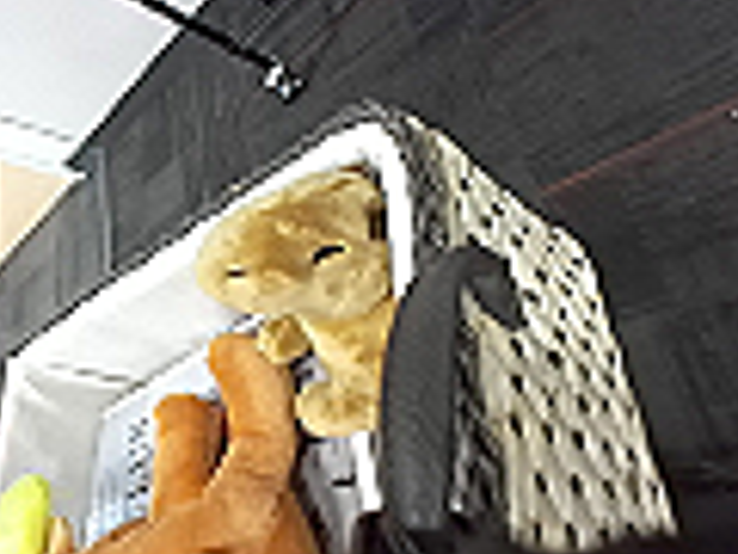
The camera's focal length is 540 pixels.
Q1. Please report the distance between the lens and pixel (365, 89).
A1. about 47.3 inches

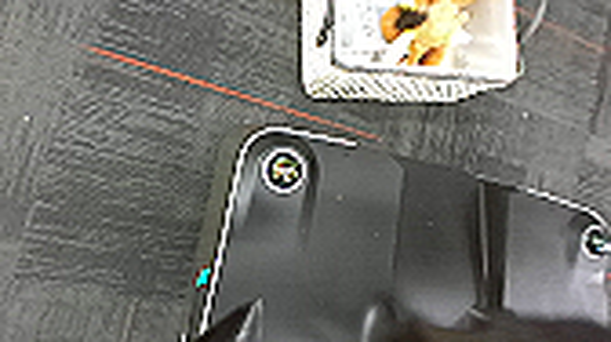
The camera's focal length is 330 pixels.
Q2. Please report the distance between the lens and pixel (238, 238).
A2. about 15.1 inches

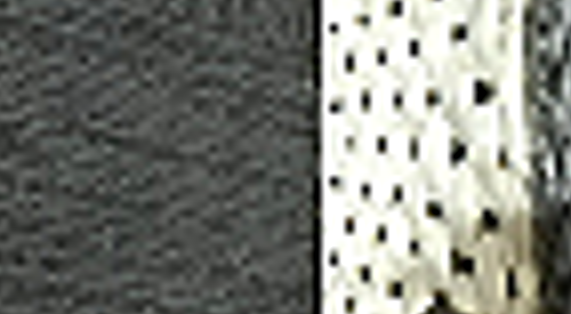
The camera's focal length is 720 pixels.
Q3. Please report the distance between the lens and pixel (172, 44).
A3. about 11.1 inches

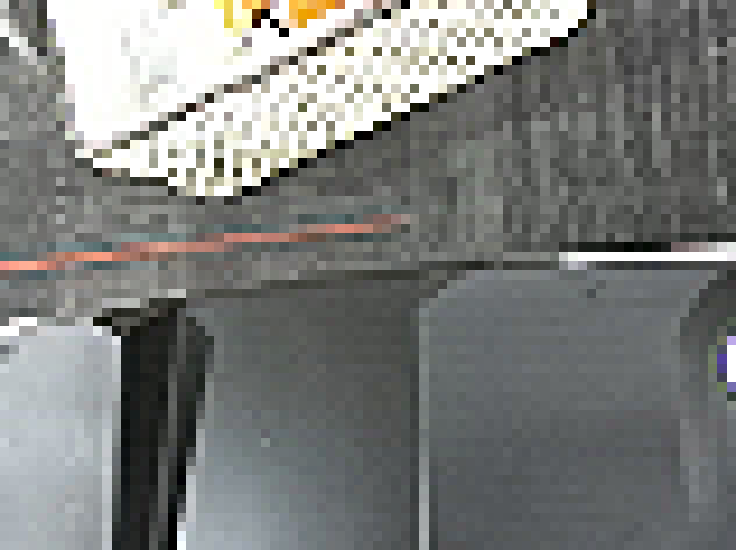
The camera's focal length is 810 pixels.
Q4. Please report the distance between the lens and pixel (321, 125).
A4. about 27.4 inches

